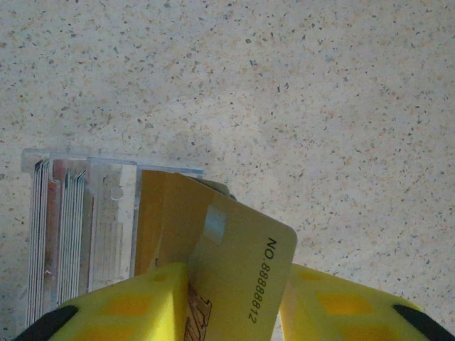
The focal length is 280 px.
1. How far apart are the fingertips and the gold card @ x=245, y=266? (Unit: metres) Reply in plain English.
The gap from the gripper tips to the gold card @ x=245, y=266 is around 0.017 metres.
